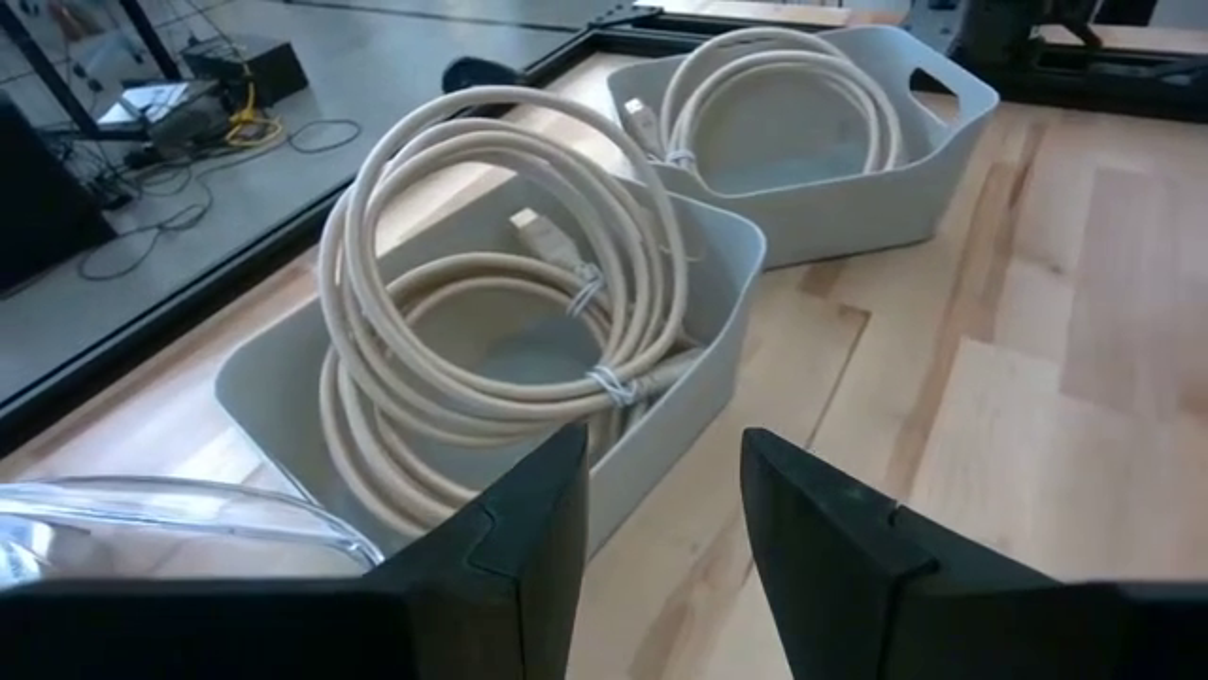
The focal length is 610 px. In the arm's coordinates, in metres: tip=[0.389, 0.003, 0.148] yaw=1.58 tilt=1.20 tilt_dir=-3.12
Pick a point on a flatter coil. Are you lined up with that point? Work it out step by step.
Flatter coil: pixel (784, 114)
Going straight down, the gripper lands: below the image
Error right in the image ≈ 0.108 m
Error up in the image ≈ 0.354 m
Image right, in the arm's axes = (cos(yaw), sin(yaw)) = (cos(1.58), sin(1.58)) = (-0.009, 1.000)
Image up, in the arm's axes = (-sin(yaw), cos(yaw)) = (-1.000, -0.009)
Move = error right × image right + error up × image up = 0.108 × (-0.009, 1.000) + 0.354 × (-1.000, -0.009) = (-0.355, 0.105) m
New position = tip + move = (0.389, 0.003) + (-0.355, 0.105) = (0.034, 0.108) m
Distance to move = √((-0.355)² + 0.105²) = 0.370 m
Lined up (within 0.02 m)? 0.370 ≥ 0.02, so no
